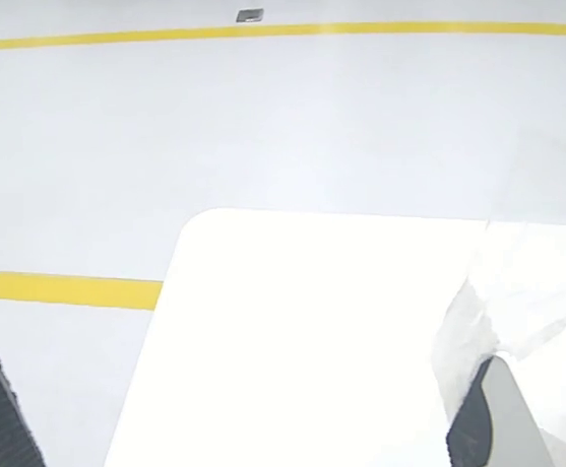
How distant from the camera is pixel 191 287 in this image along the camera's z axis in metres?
0.570

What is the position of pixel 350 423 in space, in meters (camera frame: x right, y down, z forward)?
(0.066, 0.181, 0.451)

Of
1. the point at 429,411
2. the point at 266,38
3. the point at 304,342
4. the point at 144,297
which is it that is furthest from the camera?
the point at 266,38

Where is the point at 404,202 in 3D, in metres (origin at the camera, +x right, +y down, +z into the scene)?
(0.360, -0.086, 1.531)

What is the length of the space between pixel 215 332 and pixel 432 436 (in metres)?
0.245

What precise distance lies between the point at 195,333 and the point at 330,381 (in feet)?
0.514

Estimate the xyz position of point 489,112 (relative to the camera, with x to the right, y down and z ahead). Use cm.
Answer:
(69.7, -40.3, 181.8)

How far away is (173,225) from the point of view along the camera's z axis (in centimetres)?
149.8

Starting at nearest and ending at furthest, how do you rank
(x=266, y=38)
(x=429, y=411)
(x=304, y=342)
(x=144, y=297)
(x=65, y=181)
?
(x=429, y=411), (x=304, y=342), (x=144, y=297), (x=65, y=181), (x=266, y=38)

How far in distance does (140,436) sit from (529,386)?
0.386 m

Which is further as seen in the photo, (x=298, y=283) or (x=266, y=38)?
(x=266, y=38)

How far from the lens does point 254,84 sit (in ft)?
6.555

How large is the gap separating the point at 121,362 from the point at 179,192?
0.631 metres

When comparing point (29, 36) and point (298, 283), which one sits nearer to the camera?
point (298, 283)

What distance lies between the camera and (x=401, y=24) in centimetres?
224.6

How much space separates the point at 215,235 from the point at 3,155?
60.35 inches

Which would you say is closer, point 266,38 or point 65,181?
point 65,181

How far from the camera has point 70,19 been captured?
2.491m

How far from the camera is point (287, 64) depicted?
6.822ft

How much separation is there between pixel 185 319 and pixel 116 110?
5.266 ft

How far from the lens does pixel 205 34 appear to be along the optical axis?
229.1 centimetres

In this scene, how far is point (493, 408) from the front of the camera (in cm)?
10.0

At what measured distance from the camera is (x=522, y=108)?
1.830 metres
